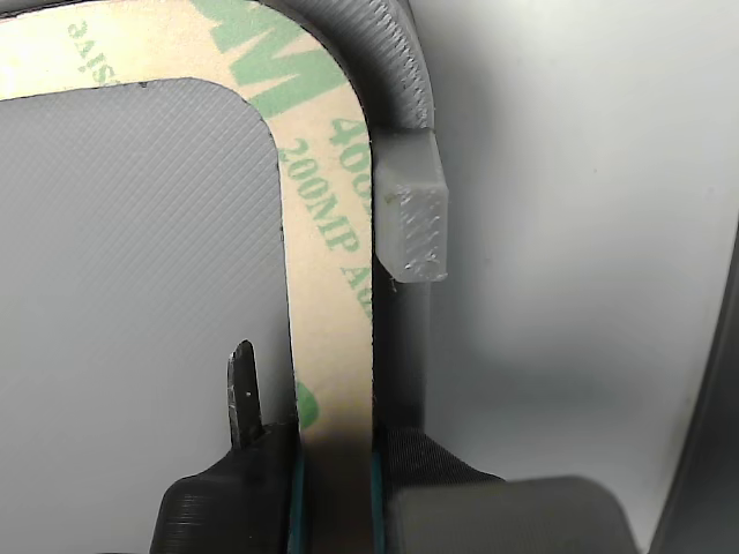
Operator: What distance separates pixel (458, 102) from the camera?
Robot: Somewhere near 0.152 m.
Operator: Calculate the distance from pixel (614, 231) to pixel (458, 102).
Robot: Straight line: 0.046 m.
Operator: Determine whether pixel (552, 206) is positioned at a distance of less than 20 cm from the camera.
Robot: yep
